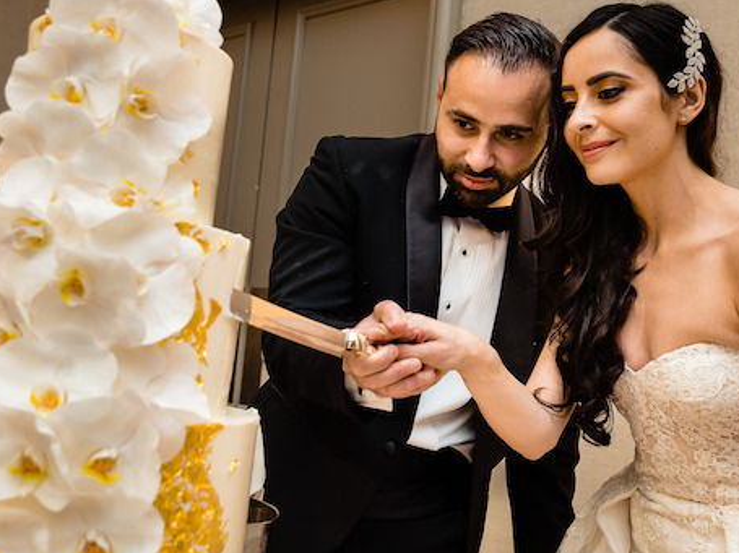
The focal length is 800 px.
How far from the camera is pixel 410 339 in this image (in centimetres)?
128

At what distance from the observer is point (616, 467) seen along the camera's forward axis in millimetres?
2038

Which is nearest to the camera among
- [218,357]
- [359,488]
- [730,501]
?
[218,357]

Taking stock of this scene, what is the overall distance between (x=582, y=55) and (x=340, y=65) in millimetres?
1866

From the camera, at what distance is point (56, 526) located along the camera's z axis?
0.64 m

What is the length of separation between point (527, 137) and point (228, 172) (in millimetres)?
2167

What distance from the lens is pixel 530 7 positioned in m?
2.29

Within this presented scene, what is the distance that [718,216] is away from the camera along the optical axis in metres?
1.32

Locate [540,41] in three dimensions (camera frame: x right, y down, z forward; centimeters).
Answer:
(34, -46, 158)

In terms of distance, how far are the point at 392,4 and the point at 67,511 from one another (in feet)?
8.65

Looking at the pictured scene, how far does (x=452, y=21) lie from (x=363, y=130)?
26.8 inches

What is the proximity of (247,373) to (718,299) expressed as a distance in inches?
93.2

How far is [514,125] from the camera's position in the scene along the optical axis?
1.54m

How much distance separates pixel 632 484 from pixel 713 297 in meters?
0.37

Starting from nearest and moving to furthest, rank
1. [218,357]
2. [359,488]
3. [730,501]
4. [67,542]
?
[67,542] < [218,357] < [730,501] < [359,488]

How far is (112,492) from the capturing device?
634 mm

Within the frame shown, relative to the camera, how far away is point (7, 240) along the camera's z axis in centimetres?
64

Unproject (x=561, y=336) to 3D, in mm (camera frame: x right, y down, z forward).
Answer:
(357, 112, 1495)

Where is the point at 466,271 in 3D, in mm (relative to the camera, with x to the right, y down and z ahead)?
(199, -10, 1636)

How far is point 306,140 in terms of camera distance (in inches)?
128

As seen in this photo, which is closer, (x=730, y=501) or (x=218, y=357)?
(x=218, y=357)

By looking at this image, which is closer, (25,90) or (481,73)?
(25,90)

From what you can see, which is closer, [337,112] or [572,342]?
[572,342]
